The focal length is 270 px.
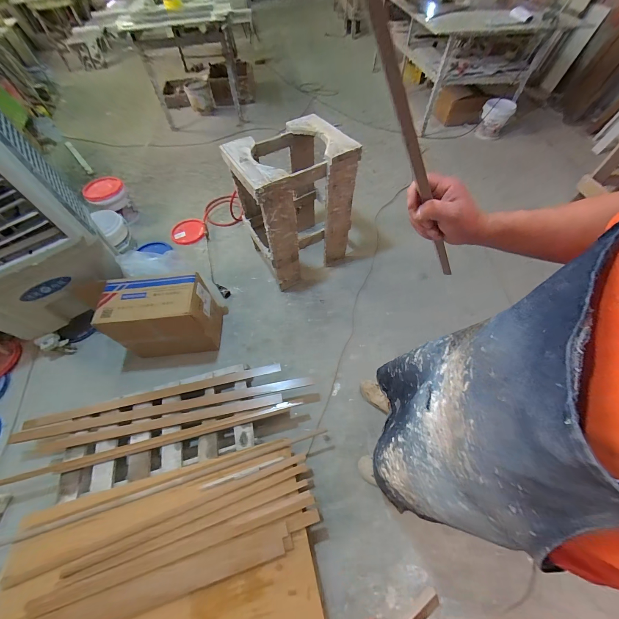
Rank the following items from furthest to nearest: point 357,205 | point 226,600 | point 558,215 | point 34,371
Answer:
point 357,205 > point 34,371 > point 226,600 > point 558,215

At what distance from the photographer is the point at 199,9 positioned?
74.73 inches

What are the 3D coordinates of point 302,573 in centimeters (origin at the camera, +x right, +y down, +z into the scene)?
(-2.3, 88.6, 89.5)

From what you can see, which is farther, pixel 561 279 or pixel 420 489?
pixel 420 489

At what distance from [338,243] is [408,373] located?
1.11m

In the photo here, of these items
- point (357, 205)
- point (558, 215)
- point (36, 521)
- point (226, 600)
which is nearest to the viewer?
point (558, 215)

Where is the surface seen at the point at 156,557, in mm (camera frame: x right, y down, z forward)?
(-528, 857, 922)

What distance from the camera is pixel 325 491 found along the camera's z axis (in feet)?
3.71

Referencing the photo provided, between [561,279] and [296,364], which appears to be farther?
[296,364]

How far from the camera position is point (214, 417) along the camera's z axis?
1167 millimetres

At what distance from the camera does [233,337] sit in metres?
1.55

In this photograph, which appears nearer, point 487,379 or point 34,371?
point 487,379

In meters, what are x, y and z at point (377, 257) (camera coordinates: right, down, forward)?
(0.459, -0.353, 1.802)

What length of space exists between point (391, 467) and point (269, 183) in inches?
43.01

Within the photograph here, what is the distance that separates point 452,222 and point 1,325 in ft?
6.13

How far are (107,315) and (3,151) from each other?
24.87 inches

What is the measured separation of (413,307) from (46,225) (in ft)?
6.01

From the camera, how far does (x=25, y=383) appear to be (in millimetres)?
1422

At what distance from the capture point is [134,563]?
3.009 feet

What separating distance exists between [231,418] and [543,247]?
1.18 meters

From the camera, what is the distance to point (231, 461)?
3.529ft

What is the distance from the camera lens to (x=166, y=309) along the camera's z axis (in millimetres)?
1179

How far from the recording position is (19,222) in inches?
40.93
